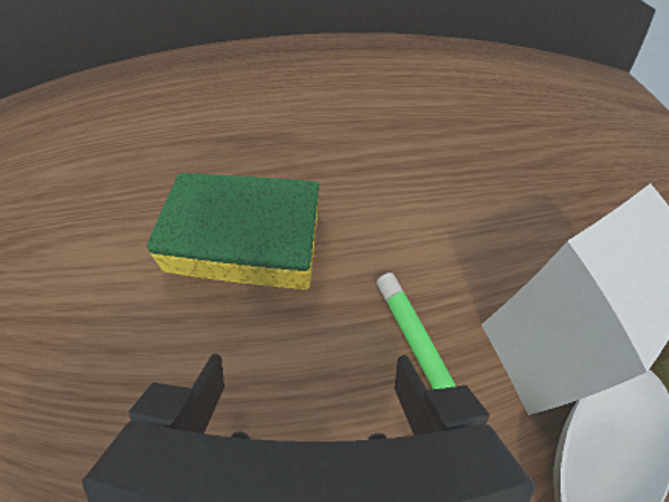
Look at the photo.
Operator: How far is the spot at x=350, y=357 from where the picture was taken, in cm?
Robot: 16.6 cm.
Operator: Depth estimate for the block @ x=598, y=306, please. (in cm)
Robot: 9.9 cm, roughly.
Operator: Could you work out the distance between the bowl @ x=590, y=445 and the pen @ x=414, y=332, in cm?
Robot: roughly 13.4 cm
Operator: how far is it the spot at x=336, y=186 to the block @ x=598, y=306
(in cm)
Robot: Somewhere around 17.4 cm.
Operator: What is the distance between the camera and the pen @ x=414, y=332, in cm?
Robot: About 16.4 cm.
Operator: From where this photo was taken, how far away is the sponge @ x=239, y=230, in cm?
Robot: Depth: 16.9 cm.
